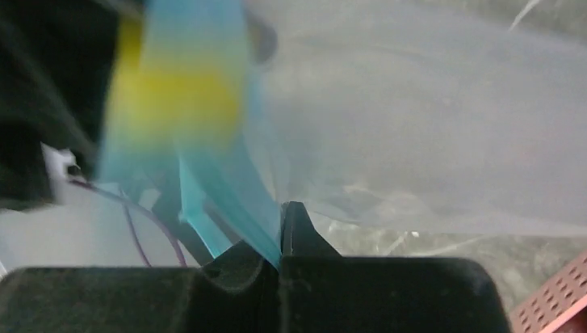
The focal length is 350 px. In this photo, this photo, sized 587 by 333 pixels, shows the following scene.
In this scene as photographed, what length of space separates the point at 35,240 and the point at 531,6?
835 mm

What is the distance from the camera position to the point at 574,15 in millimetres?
307

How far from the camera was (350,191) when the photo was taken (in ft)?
1.331

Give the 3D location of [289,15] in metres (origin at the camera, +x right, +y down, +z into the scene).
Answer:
(-0.005, -0.181, 0.420)

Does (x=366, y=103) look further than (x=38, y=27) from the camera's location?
Yes

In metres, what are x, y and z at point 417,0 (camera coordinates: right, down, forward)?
(0.130, -0.174, 0.360)

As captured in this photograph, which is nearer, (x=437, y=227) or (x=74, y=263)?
(x=437, y=227)

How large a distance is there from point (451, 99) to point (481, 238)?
0.145 meters

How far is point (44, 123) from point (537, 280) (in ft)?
1.343

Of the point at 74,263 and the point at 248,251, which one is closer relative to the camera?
the point at 248,251

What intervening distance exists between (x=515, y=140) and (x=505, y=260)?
121 mm

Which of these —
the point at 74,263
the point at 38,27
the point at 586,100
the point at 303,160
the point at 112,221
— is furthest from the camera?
the point at 74,263

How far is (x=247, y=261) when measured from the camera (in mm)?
81

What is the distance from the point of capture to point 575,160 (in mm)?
316

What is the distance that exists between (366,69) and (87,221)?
51.7 cm

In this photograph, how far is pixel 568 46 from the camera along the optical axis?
311mm

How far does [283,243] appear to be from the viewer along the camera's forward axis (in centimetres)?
9.6

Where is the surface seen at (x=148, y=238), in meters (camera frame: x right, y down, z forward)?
(-0.220, 0.110, 0.541)

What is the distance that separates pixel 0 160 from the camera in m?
0.086

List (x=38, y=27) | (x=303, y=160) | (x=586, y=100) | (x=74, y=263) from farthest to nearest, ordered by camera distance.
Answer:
(x=74, y=263), (x=303, y=160), (x=586, y=100), (x=38, y=27)

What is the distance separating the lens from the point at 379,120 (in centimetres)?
38.6

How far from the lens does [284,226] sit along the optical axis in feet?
0.358

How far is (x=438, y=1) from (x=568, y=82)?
14.5 centimetres
